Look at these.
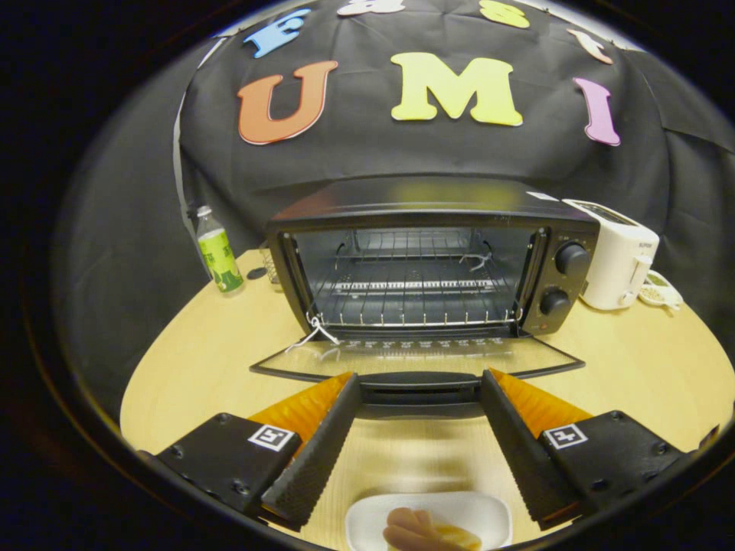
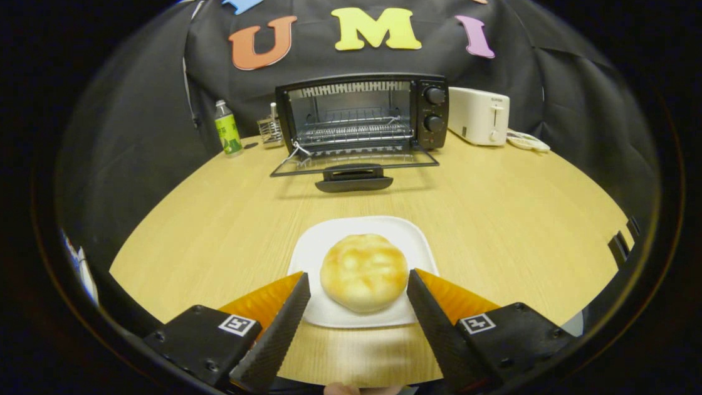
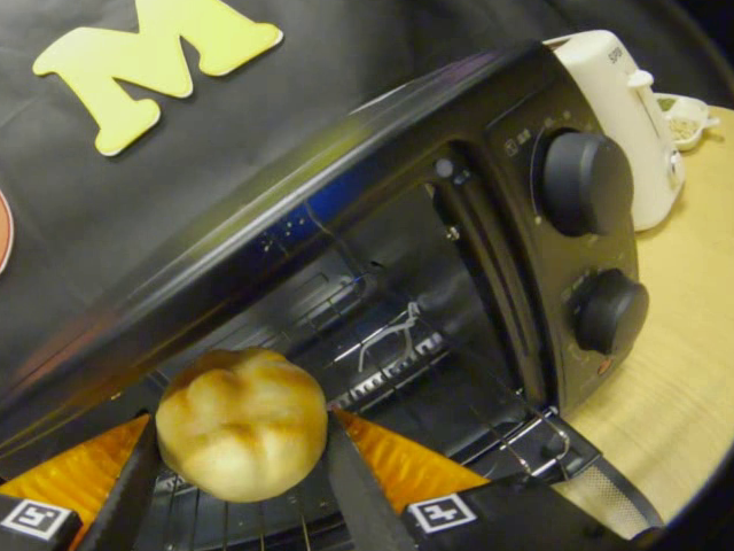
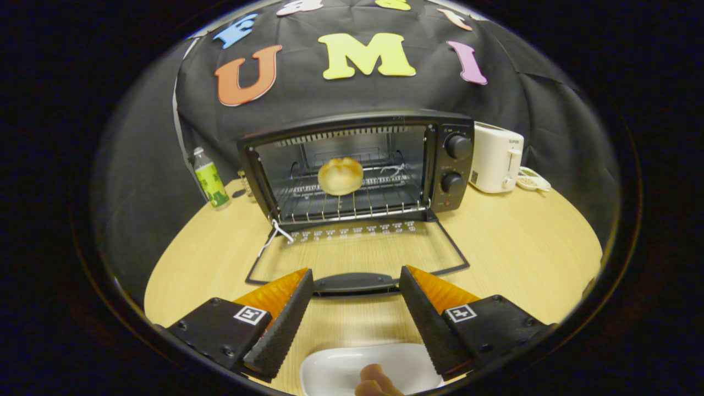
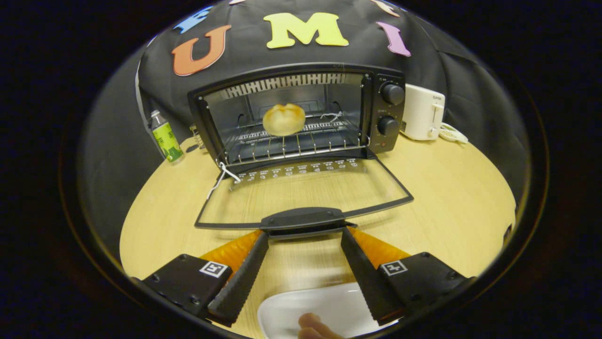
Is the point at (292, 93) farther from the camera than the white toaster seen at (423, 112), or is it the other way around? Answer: the point at (292, 93)
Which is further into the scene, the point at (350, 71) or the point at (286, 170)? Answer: the point at (286, 170)
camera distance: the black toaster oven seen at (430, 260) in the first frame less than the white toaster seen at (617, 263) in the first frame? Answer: no
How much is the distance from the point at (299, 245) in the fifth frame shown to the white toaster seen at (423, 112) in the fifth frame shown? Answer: ~15.5 inches
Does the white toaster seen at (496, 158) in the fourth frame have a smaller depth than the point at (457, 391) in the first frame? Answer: no
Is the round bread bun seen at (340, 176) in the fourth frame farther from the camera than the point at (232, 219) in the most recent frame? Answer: yes
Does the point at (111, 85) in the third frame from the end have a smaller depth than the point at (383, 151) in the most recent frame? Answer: no
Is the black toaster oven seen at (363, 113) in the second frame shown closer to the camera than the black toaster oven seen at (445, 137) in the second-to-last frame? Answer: no
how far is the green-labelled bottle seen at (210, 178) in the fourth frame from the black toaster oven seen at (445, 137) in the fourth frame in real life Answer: ~20.4 inches
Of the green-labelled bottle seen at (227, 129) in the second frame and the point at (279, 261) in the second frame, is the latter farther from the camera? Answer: no
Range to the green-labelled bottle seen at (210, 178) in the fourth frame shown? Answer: ~13.8 inches
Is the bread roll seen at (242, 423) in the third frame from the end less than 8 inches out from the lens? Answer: yes
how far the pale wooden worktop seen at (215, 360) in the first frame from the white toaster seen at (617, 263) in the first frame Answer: ~24.6 inches
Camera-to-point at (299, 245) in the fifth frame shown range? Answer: ~6.3 inches
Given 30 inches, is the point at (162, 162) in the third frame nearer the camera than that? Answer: yes
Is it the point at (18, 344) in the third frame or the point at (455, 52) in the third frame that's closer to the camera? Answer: the point at (18, 344) in the third frame
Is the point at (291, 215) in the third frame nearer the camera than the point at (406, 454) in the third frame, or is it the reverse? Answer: the point at (291, 215) in the third frame
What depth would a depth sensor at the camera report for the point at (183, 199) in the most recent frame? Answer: ~9.2 inches
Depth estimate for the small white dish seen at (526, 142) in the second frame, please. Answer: ~16.5 inches
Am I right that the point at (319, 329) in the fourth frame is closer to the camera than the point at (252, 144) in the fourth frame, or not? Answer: yes
